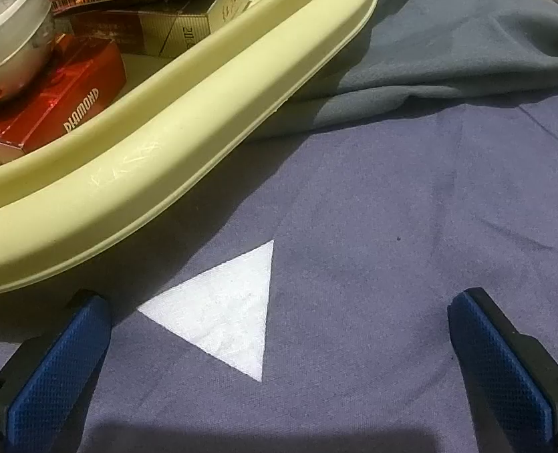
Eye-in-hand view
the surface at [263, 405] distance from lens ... 4.1 in
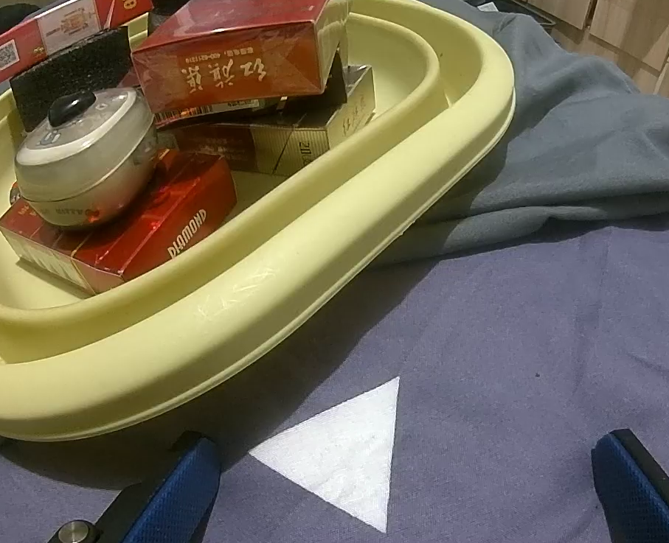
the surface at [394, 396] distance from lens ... 4.9 in
